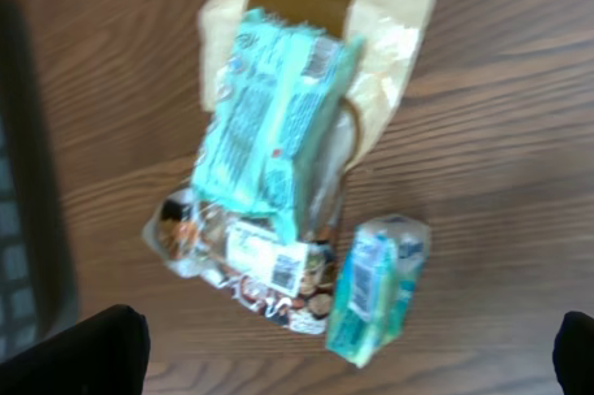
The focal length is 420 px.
Prompt: left/right distance from the fingertips to the green packet at pixel (390, 246)
Response: right 0.022m

Prompt: would 0.04m of forward travel leave the gripper short of the green packet at pixel (390, 246)
Response: yes

